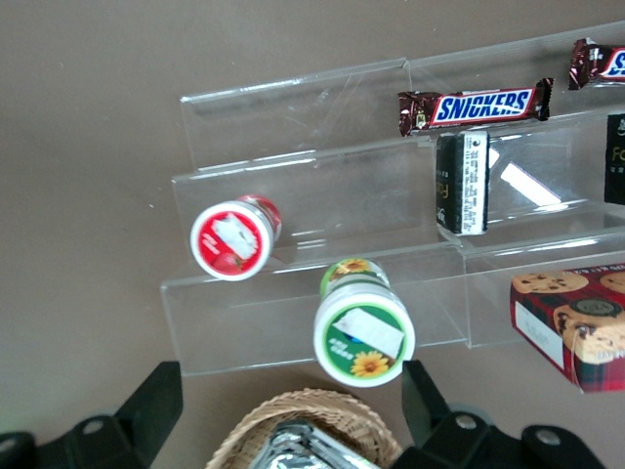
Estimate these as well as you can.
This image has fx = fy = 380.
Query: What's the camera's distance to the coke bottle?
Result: Coke bottle not found
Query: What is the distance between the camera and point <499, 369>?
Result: 45.2 centimetres
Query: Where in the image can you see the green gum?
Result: <361, 326>
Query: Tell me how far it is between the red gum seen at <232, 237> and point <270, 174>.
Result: 17.4 centimetres
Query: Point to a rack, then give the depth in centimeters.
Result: <292, 146>, 41.0 centimetres
